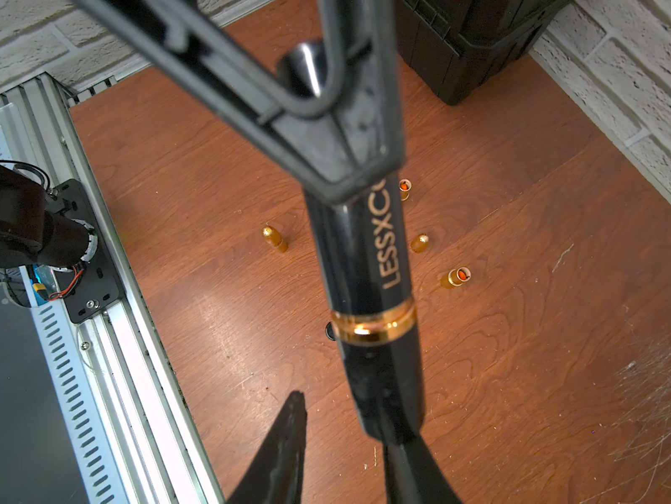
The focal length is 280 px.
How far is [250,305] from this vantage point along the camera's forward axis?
390 mm

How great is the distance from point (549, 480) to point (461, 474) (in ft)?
0.337

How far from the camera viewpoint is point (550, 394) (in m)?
0.344

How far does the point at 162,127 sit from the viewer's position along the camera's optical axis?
1.511ft

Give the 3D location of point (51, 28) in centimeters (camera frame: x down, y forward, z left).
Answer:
(-31.7, 44.2, 43.1)

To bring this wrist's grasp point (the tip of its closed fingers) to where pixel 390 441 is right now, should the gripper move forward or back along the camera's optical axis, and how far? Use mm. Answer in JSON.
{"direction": "back", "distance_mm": 25}

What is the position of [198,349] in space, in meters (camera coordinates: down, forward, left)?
(0.118, 0.381, 0.180)

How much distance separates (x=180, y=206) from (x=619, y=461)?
0.646m

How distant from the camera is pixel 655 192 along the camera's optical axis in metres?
0.393

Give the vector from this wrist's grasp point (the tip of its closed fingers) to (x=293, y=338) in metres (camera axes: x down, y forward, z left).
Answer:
(0.056, 0.281, 0.059)

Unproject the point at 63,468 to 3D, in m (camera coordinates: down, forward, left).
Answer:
(0.242, 0.355, 0.325)

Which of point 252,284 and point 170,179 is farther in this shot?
point 170,179

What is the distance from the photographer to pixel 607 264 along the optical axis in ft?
1.228

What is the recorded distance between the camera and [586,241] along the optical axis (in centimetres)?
38.3

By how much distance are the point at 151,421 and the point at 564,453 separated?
0.504 m

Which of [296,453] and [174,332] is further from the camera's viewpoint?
[174,332]

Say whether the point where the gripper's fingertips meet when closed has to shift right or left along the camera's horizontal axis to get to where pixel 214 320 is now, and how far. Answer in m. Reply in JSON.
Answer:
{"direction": "left", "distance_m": 0.166}

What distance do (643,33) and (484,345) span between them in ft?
1.446

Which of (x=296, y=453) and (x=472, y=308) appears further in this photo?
(x=472, y=308)

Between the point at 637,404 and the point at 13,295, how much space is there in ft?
2.680

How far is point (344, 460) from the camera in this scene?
13.48 inches

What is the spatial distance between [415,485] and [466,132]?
469mm

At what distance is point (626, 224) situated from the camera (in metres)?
0.385

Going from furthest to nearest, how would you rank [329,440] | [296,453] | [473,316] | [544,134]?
[544,134] → [473,316] → [329,440] → [296,453]

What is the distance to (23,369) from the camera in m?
0.384

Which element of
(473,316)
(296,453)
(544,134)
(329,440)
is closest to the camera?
(296,453)

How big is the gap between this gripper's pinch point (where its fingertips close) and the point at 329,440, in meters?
0.301
